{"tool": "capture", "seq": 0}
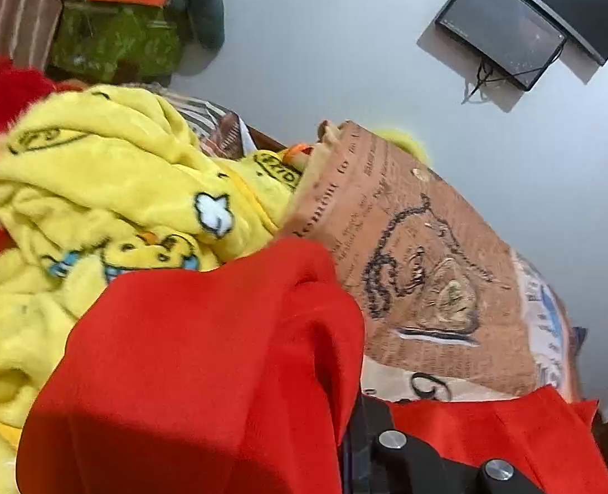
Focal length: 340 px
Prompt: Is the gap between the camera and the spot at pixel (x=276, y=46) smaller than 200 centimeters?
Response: Yep.

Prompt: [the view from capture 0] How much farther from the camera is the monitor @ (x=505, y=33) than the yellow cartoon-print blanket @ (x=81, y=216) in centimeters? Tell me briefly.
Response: Approximately 60.6 centimeters.

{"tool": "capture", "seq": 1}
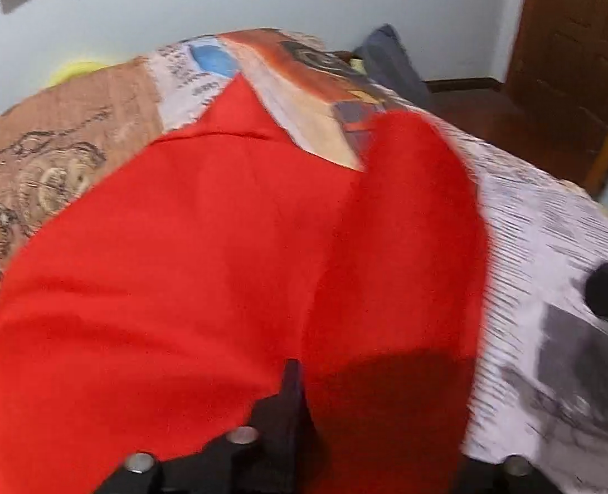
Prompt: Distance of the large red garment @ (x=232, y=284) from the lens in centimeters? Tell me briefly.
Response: 14.1 centimeters from the camera.

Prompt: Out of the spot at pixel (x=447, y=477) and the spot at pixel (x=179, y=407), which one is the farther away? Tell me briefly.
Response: Looks like the spot at pixel (x=179, y=407).

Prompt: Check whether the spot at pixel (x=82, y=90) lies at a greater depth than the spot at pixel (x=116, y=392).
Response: Yep.

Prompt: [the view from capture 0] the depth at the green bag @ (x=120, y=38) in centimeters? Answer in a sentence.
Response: The depth is 86.2 centimeters.

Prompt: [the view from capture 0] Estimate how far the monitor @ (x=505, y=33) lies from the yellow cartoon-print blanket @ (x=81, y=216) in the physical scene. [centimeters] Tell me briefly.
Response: 123.5 centimeters or so.

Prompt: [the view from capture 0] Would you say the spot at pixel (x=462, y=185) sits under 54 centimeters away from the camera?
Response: Nope.

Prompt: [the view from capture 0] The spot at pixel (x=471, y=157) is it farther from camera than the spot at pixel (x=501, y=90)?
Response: Yep.

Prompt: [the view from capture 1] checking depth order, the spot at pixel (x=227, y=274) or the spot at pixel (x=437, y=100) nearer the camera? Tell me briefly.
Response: Should be the spot at pixel (x=227, y=274).

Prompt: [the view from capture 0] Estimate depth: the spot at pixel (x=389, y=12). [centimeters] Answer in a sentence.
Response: I'd estimate 99.1 centimeters.

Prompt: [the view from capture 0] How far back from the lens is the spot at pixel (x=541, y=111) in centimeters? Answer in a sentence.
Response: The depth is 96.1 centimeters.

